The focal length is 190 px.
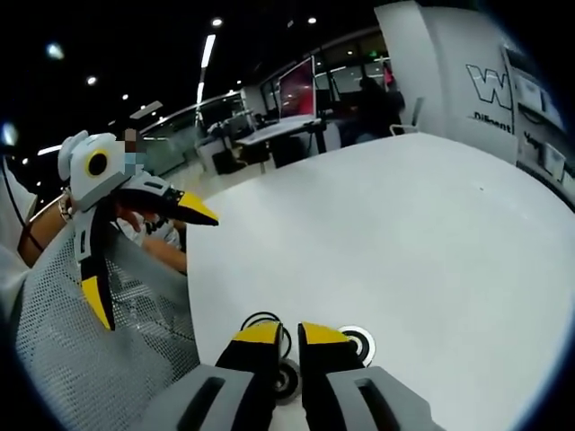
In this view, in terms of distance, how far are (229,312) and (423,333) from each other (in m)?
0.199

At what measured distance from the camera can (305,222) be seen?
293 mm

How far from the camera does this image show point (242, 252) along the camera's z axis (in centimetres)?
26.9

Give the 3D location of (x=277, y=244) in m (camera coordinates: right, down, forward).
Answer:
(-0.019, 0.022, 0.267)

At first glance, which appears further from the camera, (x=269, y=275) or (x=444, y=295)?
(x=269, y=275)

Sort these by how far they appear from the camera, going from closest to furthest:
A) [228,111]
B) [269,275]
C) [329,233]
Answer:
[269,275], [329,233], [228,111]

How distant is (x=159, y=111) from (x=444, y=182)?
4936 mm

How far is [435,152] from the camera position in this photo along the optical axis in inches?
17.51

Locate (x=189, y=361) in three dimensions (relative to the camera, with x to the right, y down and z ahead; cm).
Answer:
(-11.7, 15.3, 15.8)

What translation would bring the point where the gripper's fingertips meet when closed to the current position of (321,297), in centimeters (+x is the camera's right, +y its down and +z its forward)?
(2.7, 0.8, 5.8)

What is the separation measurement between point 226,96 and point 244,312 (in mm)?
4627

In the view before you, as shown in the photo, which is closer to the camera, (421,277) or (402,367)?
(402,367)

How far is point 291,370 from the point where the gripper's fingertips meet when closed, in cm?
4.6

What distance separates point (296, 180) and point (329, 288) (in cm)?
30.8

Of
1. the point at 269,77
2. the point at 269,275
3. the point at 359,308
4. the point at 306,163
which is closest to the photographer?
the point at 359,308

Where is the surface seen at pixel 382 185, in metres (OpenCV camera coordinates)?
(0.180, -0.085, 0.337)

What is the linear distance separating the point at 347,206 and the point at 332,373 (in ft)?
0.903

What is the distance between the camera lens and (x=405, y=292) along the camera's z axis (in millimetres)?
159

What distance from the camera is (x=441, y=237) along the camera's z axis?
0.647ft

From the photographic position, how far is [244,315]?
7.26 inches

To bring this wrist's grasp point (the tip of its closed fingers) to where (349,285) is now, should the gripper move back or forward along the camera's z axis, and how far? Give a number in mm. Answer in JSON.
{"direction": "forward", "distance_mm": 60}

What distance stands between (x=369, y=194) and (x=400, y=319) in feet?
0.768

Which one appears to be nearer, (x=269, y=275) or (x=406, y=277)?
(x=406, y=277)

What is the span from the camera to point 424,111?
119.7cm

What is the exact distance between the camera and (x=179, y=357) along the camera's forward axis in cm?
15.4

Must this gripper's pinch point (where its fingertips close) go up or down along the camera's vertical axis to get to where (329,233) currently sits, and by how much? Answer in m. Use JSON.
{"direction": "up", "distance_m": 0.055}

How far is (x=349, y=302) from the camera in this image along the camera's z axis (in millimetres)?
171
